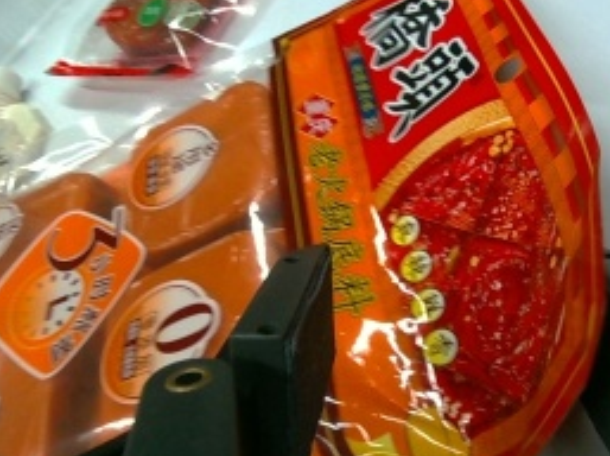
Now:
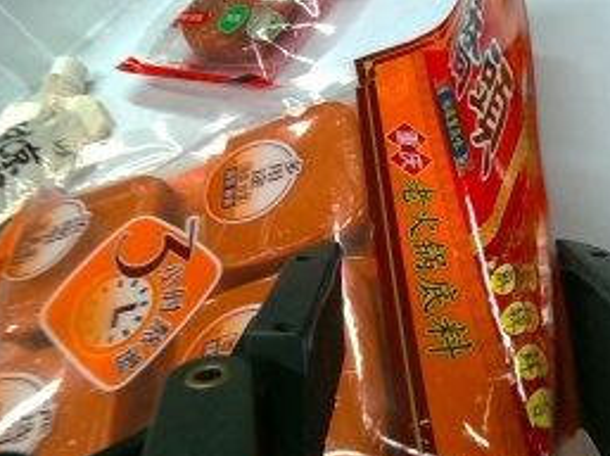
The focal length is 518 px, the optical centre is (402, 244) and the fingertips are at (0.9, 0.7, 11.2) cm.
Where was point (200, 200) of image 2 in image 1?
[125, 190]
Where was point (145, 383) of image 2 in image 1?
[80, 369]
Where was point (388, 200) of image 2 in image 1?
[296, 169]
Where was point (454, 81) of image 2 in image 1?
[368, 49]
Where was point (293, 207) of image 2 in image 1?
[210, 187]
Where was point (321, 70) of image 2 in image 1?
[242, 53]
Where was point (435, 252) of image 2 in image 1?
[342, 214]
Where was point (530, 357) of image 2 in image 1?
[428, 302]
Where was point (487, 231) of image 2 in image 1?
[391, 187]
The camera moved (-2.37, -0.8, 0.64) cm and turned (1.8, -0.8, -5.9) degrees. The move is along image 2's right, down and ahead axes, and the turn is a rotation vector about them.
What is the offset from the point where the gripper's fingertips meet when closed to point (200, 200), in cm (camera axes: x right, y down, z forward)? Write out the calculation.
Same point in image 1: (125, 190)
Lens distortion: small
Without the rotation = (125, 190) rotated by (-1.8, 0.8, 5.9) degrees = (141, 179)
Shift in x = 141 - 200 = -59 px
Pixels from centre = 141 - 402 = -261 px
Depth = (focal length * move right - pixels from centre * move ahead) / shift = (518 * (-2.37) - (-261) * 0.64) / (-59) = (-1227.66 - (-167.04)) / (-59) = -1060.62 / (-59) = 18.0 cm
Right of the camera = (x - centre x) * depth / focal length = (200 - 402) * 18.0 / 518 = -7.0 cm
Down from the camera = (y - centre y) * depth / focal length = (200 - 244) * 18.0 / 518 = -1.5 cm
From the fingertips = (right, down, depth) - fingertips = (-7.0, -1.5, 18.0) - (0.9, 0.7, 11.2) = (-7.9, -2.2, 6.8) cm
Between the fingers? no
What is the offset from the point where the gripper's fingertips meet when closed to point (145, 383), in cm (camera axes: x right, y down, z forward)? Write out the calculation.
Same point in image 1: (80, 369)
Lens distortion: small
Without the rotation = (80, 369) rotated by (-1.8, 0.8, 5.9) degrees = (76, 352)
Shift in x = 76 - 145 = -69 px
Pixels from centre = 76 - 402 = -326 px
Depth = (focal length * move right - pixels from centre * move ahead) / shift = (518 * (-2.37) - (-326) * 0.64) / (-69) = (-1227.66 - (-208.64)) / (-69) = -1019.02 / (-69) = 14.8 cm
Right of the camera = (x - centre x) * depth / focal length = (145 - 402) * 14.8 / 518 = -7.3 cm
Down from the camera = (y - centre y) * depth / focal length = (383 - 244) * 14.8 / 518 = 4.0 cm
From the fingertips = (right, down, depth) - fingertips = (-7.3, 4.0, 14.8) - (0.9, 0.7, 11.2) = (-8.2, 3.3, 3.6) cm
Between the fingers? no
